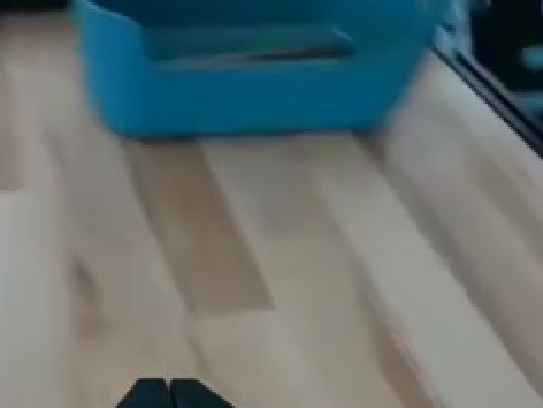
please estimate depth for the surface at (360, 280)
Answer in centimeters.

36 centimetres.

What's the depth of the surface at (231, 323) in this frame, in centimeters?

32 centimetres.

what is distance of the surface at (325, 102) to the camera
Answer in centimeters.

43 centimetres.

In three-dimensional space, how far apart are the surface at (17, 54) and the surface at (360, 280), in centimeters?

27 centimetres.

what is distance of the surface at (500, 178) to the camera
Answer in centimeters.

44 centimetres.

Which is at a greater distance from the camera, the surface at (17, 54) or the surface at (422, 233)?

The surface at (17, 54).

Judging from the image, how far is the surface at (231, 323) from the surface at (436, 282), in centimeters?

10 centimetres.

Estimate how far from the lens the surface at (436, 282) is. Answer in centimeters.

36 centimetres.

